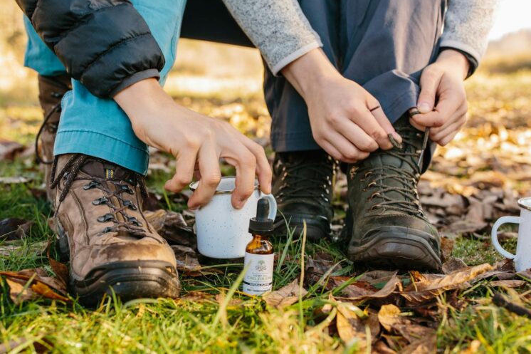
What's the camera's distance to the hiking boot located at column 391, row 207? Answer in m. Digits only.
0.902
